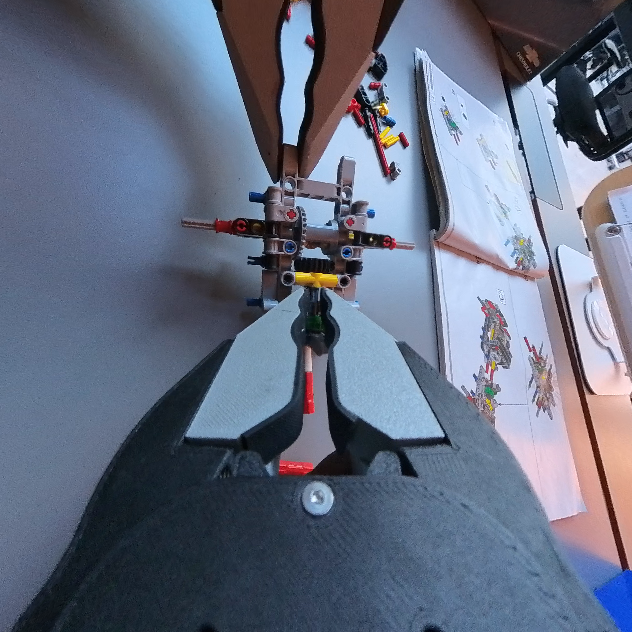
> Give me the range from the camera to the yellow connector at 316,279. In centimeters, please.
14.6 centimeters
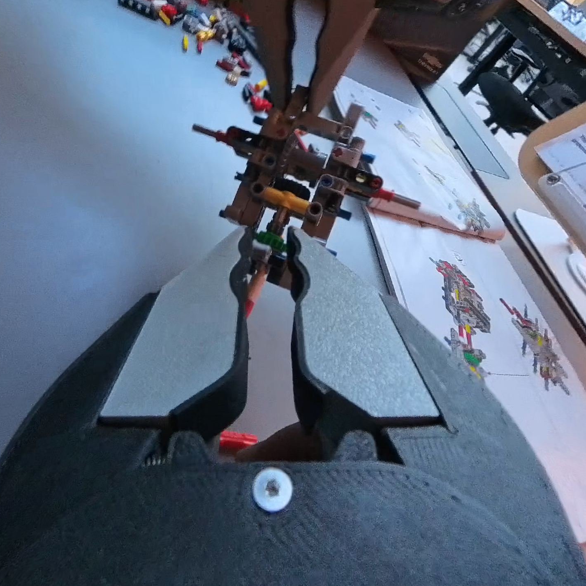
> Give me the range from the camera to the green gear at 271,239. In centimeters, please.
16.4 centimeters
